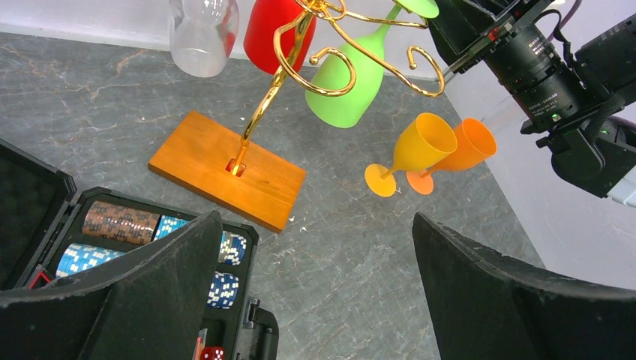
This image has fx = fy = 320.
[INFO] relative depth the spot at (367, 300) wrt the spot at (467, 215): -21.0 centimetres
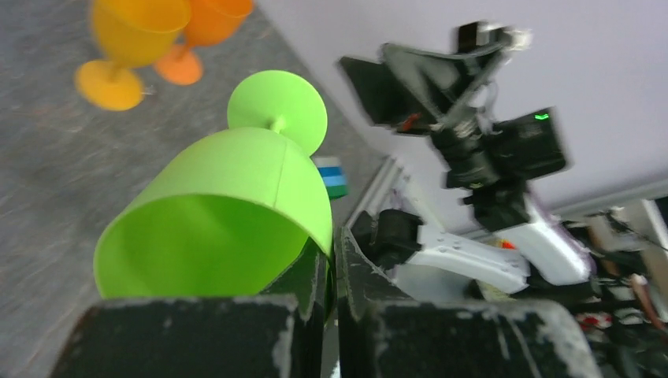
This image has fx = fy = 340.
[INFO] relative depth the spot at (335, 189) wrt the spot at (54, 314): 29.4 centimetres
